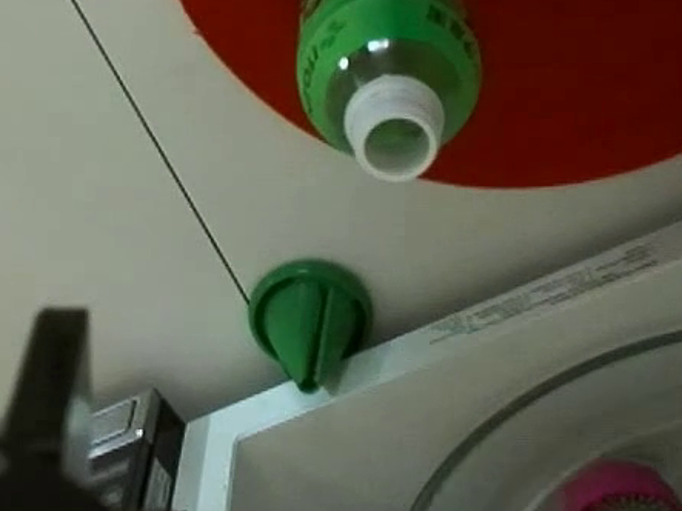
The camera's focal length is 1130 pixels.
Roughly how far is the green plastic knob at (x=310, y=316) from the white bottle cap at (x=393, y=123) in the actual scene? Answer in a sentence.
The actual distance between the green plastic knob at (x=310, y=316) and the white bottle cap at (x=393, y=123) is close to 25.0 cm.
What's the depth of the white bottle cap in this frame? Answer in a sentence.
In camera coordinates, the white bottle cap has a depth of 38.0 cm.
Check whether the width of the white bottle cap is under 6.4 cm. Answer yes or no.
Yes.
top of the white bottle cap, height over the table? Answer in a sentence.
The top of the white bottle cap is 20.0 cm above the table.
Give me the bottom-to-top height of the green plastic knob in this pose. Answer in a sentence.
As it sits, the green plastic knob is 6.5 cm tall.
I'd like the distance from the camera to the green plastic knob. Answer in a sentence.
In camera coordinates, the green plastic knob has a depth of 61.5 cm.
